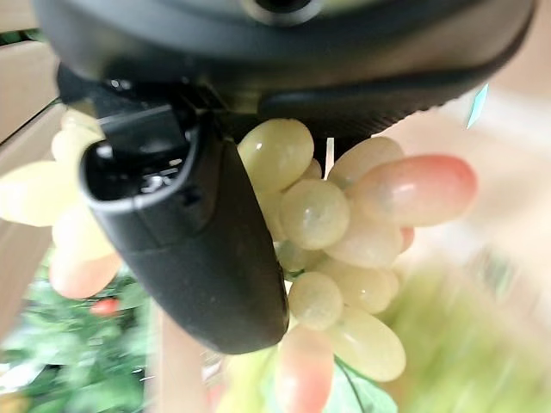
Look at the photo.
| range to pixel x=213, y=319 | 7.5 centimeters |
| pixel x=270, y=312 depth estimate | 8.4 centimeters |
| range to pixel x=541, y=241 | 13.0 centimeters |
| pixel x=508, y=143 or pixel x=431, y=188 nearer camera | pixel x=431, y=188 |
